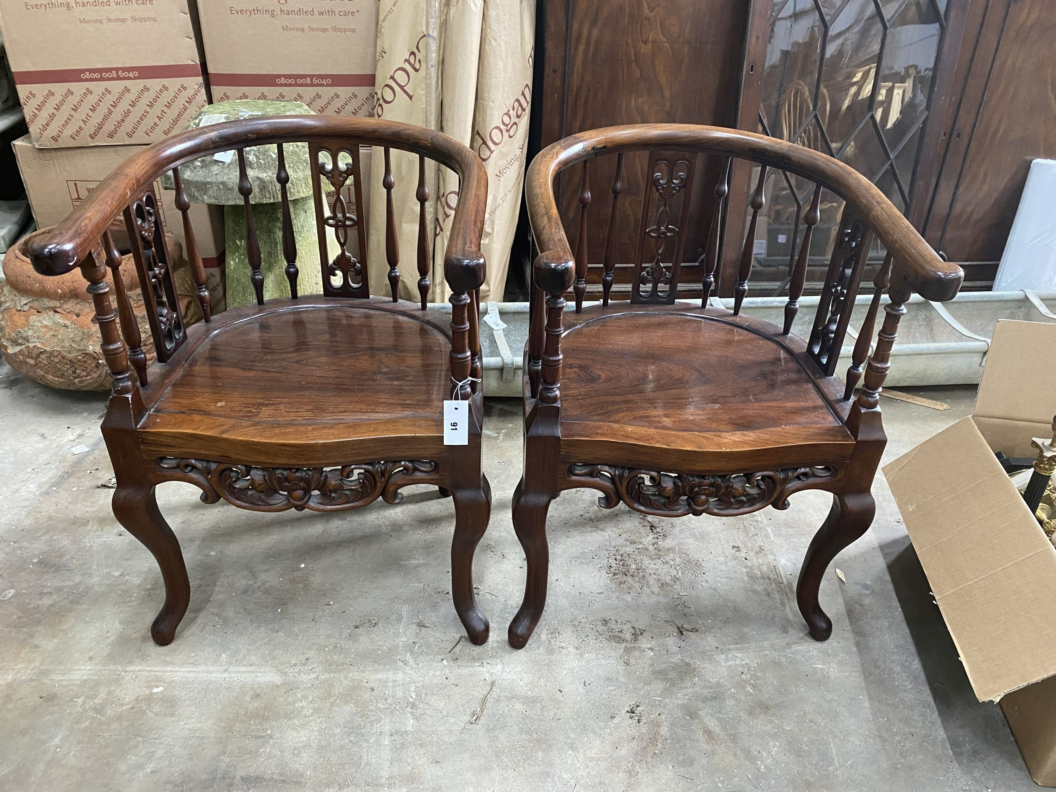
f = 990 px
Question: how long is the flat cardboard box at x=88, y=171
(A) 0.5 ft
(B) 0.8 ft
(C) 1.9 ft
(D) 1.2 ft
Answer: (C)

Question: How far from the camera would you say the cabriole chair leg at x=535, y=561 is?
(A) 5.1 ft
(B) 2.5 ft
Answer: (A)

Question: What's the depth to the carved fretwork panel at x=299, y=484?
(A) 4.7 ft
(B) 15.2 ft
(C) 8.5 ft
(D) 2.6 ft
Answer: (A)

Question: Tell me the actual length of the carved fretwork panel at x=299, y=484.
(A) 4.0 ft
(B) 2.3 ft
(C) 1.3 ft
Answer: (C)

Question: Now determine: the wooden chair foot at x=464, y=557 or the flat cardboard box at x=88, y=171, which is farther from the camera?
(A) the flat cardboard box
(B) the wooden chair foot
Answer: (A)

